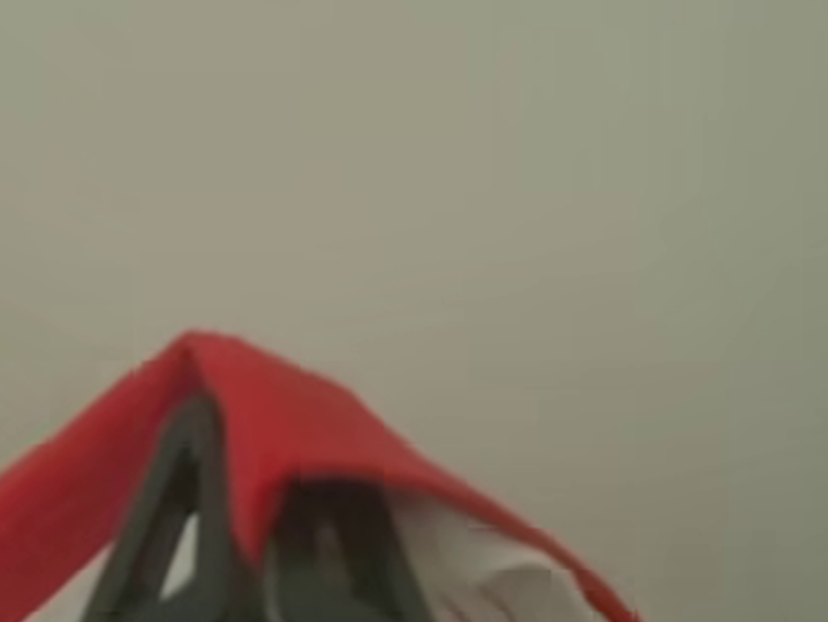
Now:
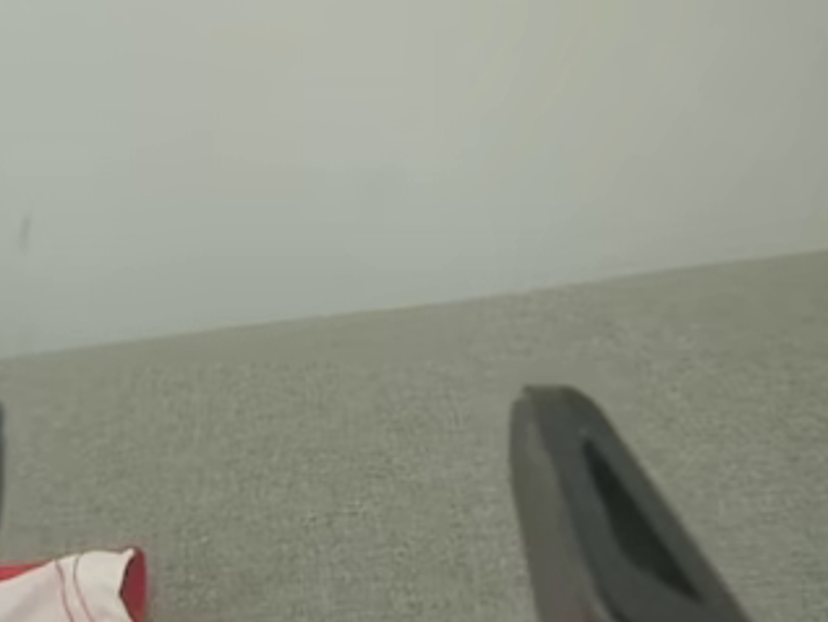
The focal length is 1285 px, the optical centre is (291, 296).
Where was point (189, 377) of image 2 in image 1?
out of view
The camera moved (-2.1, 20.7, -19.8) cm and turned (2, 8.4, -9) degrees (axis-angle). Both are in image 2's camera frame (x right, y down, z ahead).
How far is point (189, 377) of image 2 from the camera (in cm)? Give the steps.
Match in image 1: out of view, so can't triangulate
Depth ≈ 43.2 cm
